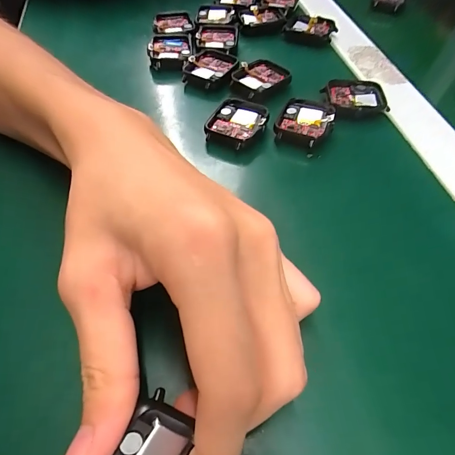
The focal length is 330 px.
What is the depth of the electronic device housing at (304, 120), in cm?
23.6
